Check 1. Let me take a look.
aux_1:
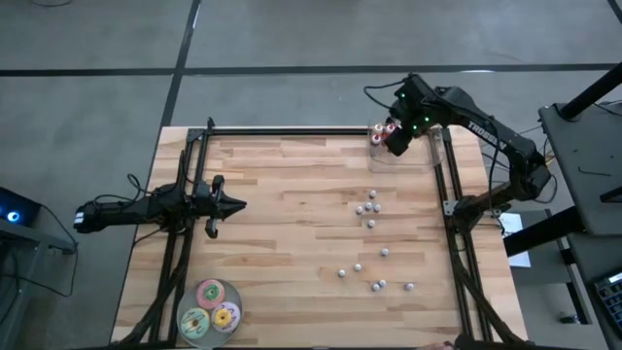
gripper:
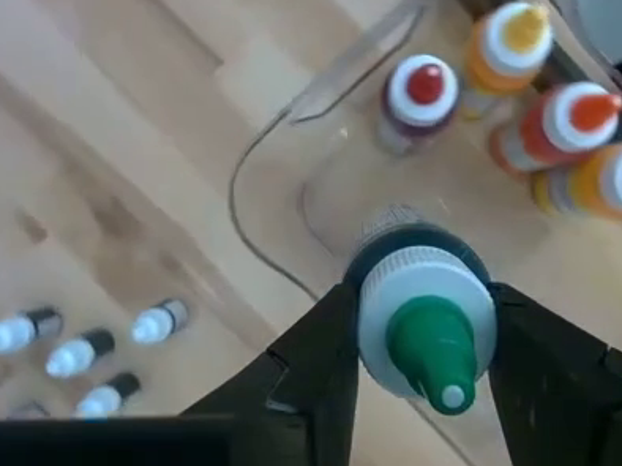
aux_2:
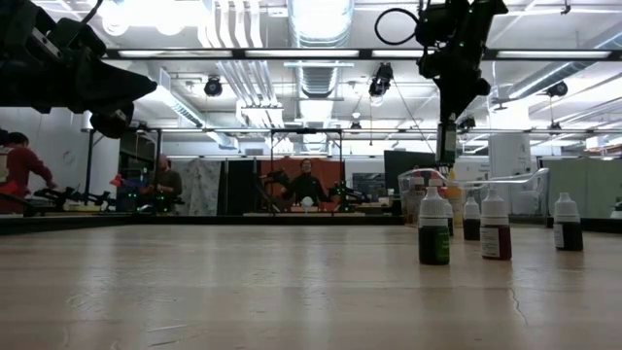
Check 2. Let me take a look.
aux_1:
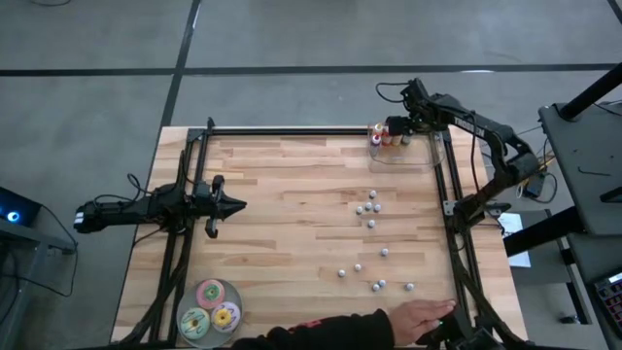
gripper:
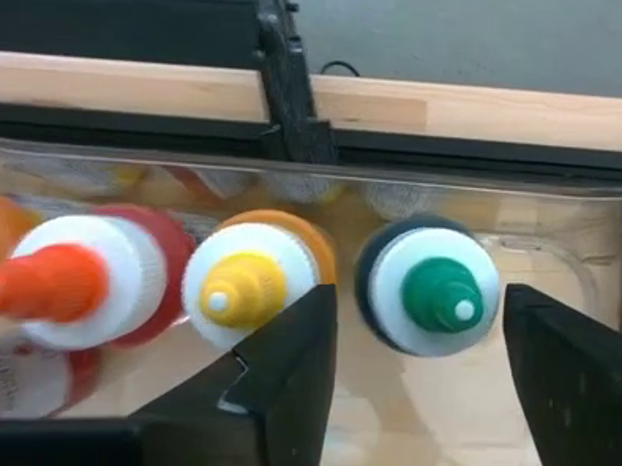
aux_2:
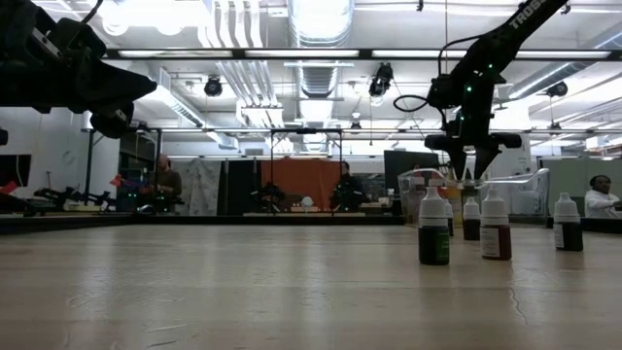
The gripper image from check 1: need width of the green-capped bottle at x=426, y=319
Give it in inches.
1.3 in

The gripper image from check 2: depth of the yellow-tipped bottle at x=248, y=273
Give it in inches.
3.7 in

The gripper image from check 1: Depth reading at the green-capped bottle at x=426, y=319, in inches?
3.4 in

